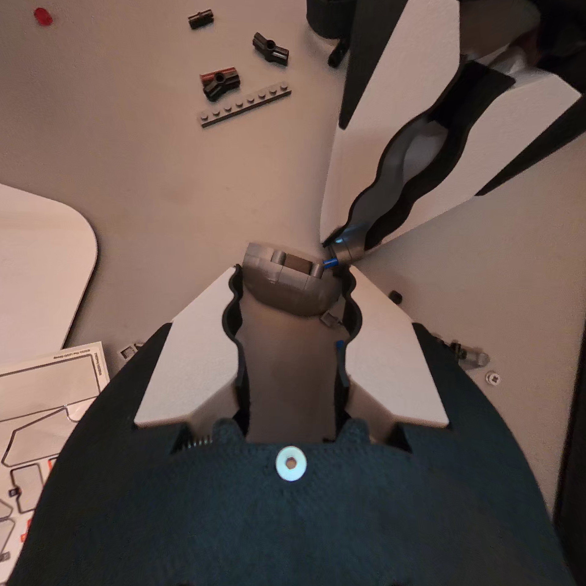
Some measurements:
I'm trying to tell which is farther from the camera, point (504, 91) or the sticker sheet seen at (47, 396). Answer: sticker sheet seen at (47, 396)
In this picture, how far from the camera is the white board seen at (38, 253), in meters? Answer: 0.140
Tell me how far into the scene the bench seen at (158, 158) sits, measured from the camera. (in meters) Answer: 0.154
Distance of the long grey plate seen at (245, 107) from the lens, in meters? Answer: 0.159
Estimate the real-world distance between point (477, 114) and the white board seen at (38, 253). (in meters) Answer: 0.222
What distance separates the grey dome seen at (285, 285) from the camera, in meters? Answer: 0.146
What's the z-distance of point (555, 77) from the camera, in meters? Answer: 0.080
